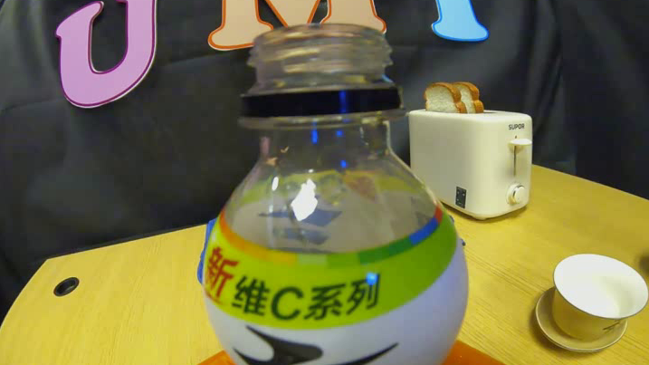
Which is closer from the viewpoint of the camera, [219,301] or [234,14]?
[219,301]

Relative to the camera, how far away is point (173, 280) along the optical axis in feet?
1.018

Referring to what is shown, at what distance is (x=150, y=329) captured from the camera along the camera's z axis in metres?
0.215

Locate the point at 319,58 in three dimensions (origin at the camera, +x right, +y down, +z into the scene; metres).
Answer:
(-0.002, -0.033, 0.062)

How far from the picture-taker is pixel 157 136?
57.2 centimetres

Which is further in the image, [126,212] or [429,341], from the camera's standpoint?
[126,212]

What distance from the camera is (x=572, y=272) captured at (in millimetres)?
149

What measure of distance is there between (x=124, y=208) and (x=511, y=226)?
2.628 feet

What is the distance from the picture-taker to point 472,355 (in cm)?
8.1

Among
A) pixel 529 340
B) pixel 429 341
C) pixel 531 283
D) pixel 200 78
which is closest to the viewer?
pixel 429 341

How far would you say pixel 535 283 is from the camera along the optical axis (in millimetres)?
210

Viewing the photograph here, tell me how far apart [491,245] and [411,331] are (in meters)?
0.307

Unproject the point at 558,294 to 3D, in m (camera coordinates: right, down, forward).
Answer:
(0.163, 0.087, 0.140)

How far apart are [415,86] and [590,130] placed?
2.238ft

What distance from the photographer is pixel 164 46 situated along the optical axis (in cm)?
50.7

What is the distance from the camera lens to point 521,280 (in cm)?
22.1

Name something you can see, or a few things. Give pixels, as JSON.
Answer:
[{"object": "water bottle", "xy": [332, 250]}]

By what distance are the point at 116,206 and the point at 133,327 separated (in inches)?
19.76
